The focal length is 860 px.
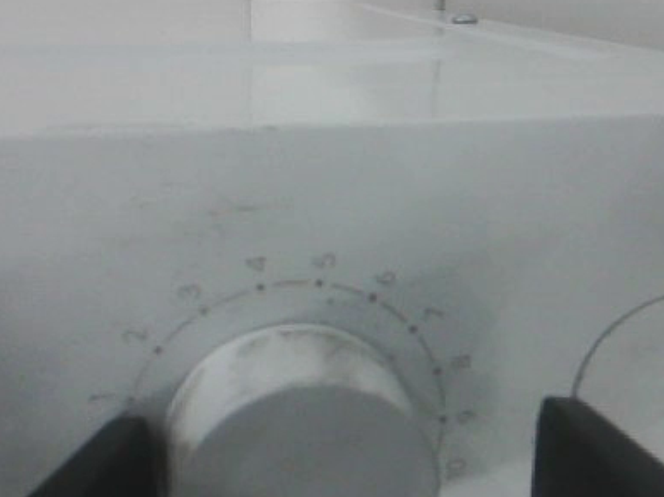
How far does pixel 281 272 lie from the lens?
0.396ft

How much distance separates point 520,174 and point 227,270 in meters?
0.044

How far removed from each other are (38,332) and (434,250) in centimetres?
5.6

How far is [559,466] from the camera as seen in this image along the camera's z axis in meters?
0.105

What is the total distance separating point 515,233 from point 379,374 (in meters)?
0.029

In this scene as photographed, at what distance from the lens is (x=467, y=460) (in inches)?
5.32

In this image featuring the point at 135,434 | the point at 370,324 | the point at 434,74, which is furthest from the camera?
the point at 434,74

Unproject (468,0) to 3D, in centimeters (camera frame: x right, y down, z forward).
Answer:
(5.3, -9.7, 33.7)

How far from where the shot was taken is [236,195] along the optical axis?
117 mm

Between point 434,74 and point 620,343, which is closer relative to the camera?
point 620,343

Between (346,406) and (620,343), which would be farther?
(620,343)

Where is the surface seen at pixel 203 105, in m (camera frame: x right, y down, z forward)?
(-0.019, -0.021, 0.129)

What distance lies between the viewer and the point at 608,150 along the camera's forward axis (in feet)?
0.416

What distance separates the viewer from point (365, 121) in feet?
0.393

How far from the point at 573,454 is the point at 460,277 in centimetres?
3.1

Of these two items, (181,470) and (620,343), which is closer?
(181,470)

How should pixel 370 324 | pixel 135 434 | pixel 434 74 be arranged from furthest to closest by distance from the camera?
pixel 434 74
pixel 370 324
pixel 135 434

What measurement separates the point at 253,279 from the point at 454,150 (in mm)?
34

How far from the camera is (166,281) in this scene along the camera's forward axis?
0.118 meters

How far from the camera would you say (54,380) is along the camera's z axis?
119 millimetres

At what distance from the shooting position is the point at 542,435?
0.377 ft

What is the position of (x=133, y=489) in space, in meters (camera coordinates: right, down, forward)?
(-0.022, 0.027, 0.097)
